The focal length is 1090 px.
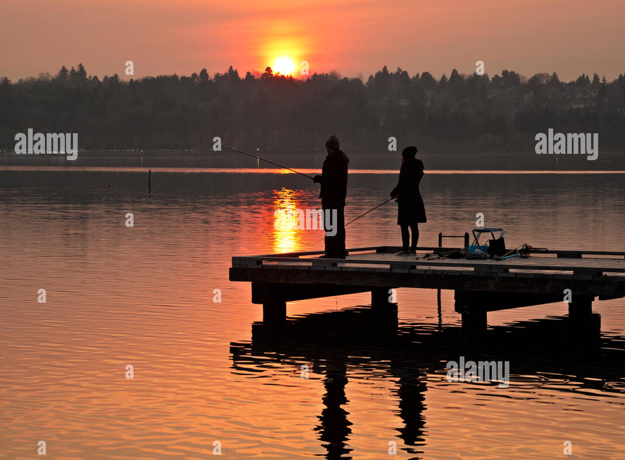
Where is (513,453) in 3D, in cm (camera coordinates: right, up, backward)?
(220, -244, -1186)

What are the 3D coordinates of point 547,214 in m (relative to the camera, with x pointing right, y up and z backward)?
(13.09, 0.88, -60.70)

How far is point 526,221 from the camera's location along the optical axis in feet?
177

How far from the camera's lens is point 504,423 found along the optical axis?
43.2 ft

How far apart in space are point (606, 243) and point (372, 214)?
23.7 m

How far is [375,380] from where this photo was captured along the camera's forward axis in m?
15.9

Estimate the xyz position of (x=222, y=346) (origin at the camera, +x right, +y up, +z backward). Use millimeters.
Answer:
(-1527, -1979, -18492)

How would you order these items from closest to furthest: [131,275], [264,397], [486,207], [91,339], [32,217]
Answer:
[264,397], [91,339], [131,275], [32,217], [486,207]

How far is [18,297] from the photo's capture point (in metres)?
24.0

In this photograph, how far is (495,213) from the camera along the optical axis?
63720 millimetres

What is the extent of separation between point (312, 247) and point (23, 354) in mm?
21211

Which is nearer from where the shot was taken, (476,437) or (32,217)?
(476,437)

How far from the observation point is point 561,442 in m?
12.3

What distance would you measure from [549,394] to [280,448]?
15.1ft

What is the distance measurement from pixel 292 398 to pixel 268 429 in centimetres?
169

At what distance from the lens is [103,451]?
39.1ft

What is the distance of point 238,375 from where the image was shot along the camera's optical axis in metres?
16.1

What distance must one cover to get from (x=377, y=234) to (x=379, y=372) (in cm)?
2780

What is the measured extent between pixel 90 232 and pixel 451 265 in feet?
92.0

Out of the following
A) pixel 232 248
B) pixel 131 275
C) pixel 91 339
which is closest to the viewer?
pixel 91 339

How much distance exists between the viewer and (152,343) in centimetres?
1838

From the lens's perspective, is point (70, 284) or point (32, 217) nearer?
point (70, 284)

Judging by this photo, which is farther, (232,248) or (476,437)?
(232,248)
